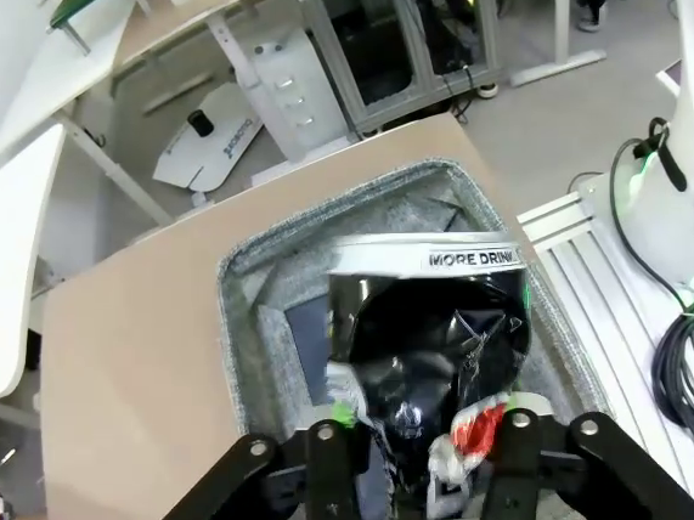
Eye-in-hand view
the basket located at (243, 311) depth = 14.5 in.
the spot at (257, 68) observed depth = 53.6 in.
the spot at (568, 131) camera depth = 58.7 in.
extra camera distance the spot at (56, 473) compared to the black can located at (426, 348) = 11.2 in.
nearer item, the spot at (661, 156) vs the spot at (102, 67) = The spot at (661, 156).
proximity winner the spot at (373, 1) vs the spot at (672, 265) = The spot at (672, 265).
